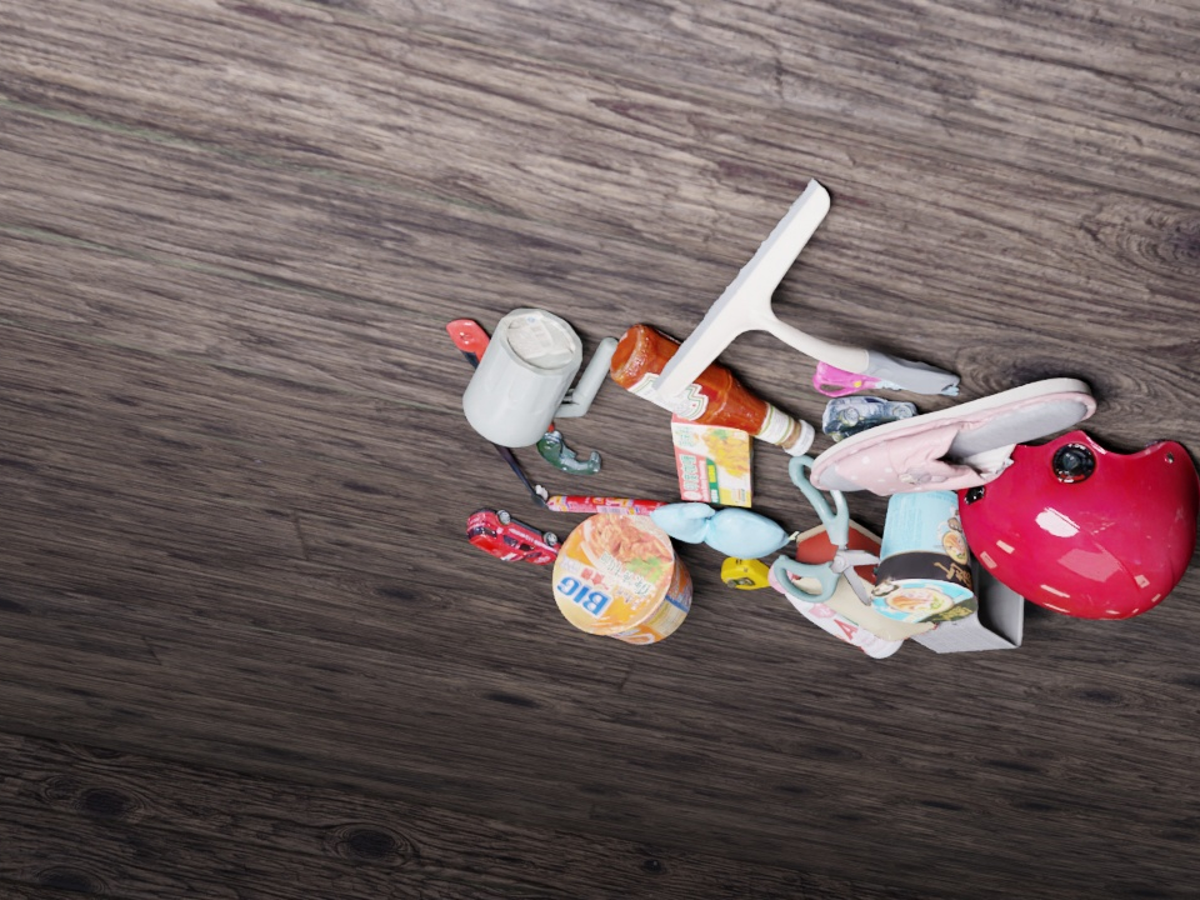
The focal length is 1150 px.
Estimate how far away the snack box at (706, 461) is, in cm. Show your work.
Edges: (711, 425), (711, 503)
True span ≈ 8.0 cm
Apparent span = 503 − 425 = 78 px
Depth = focal length × true span ÷ apparent span = 1150 × 8.0 ÷ 78 = 117.9 cm
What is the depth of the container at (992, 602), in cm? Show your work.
Edges: (995, 578), (936, 652)
True span ≈ 11.1 cm
Apparent span = √((995 − 936)² + (652 − 578)²) = 95 px
Depth = focal length × true span ÷ apparent span = 1150 × 11.1 ÷ 95 = 134.4 cm
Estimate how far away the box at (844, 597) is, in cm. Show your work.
Edges: (818, 525), (890, 641)
True span ≈ 15.3 cm
Apparent span = √((890 − 818)² + (641 − 525)²) = 137 px
Depth = focal length × true span ÷ apparent span = 1150 × 15.3 ÷ 137 = 128.4 cm
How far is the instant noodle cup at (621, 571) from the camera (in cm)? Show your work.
Edges: (552, 579), (691, 580)
True span ≈ 16.4 cm
Apparent span = √((691 − 552)² + (580 − 579)²) = 139 px
Depth = focal length × true span ÷ apparent span = 1150 × 16.4 ÷ 139 = 135.7 cm
